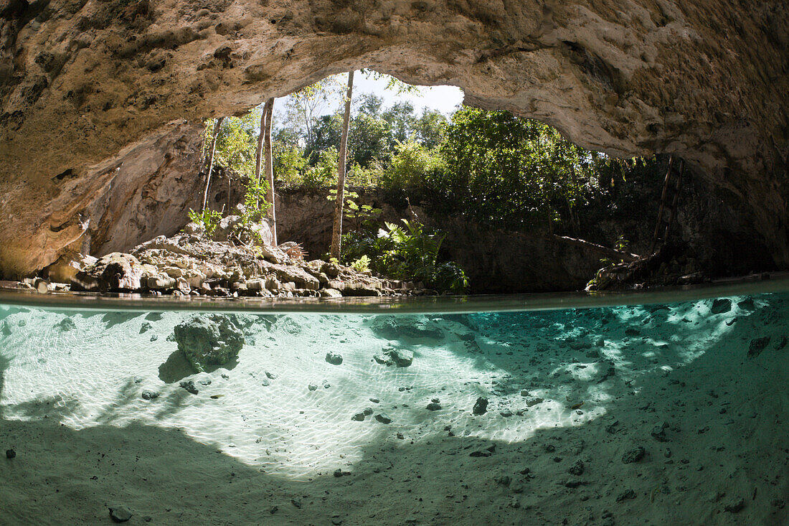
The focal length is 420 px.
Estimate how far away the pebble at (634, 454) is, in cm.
468.0
